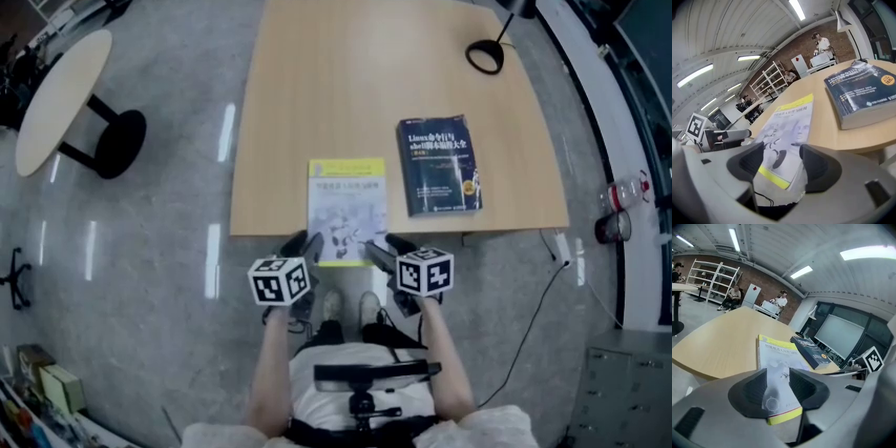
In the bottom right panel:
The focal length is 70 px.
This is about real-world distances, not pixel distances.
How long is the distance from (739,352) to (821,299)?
3906 mm

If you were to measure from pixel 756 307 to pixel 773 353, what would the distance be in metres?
1.811

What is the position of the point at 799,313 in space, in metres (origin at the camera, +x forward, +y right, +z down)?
(3.843, 0.918, -1.332)

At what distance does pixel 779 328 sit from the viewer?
0.641 meters

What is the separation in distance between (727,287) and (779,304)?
2.987m

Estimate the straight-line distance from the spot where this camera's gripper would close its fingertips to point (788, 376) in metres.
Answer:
0.061

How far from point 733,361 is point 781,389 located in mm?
117

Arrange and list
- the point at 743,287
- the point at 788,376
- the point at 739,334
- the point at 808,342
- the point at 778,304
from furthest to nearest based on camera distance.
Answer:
1. the point at 743,287
2. the point at 778,304
3. the point at 808,342
4. the point at 739,334
5. the point at 788,376

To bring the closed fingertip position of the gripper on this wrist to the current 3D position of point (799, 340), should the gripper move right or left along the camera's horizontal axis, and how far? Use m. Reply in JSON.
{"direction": "right", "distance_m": 0.098}

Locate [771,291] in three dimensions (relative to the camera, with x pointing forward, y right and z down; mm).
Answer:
(3158, -674, -2463)

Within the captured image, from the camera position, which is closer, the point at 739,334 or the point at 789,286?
the point at 739,334

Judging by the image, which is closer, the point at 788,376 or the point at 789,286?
the point at 788,376

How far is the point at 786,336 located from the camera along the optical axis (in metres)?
0.518

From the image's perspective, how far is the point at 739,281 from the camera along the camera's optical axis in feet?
7.688

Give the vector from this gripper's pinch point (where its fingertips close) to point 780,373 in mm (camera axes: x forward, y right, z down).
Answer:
(35, -8, 36)

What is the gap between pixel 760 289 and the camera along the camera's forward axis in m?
2.504

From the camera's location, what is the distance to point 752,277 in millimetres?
2495

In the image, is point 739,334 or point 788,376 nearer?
point 788,376

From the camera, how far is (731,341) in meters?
0.160

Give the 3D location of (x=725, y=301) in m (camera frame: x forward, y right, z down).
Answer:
(2.032, -2.472, -1.476)

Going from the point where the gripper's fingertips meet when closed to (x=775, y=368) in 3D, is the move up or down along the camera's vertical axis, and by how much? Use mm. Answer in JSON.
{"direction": "down", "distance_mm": 26}

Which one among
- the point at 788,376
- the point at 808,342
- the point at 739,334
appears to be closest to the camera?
the point at 788,376

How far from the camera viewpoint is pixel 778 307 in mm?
2165

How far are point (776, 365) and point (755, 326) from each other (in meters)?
0.289

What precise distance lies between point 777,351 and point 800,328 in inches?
139.03

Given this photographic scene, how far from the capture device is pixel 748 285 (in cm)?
264.0

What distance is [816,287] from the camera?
256.4cm
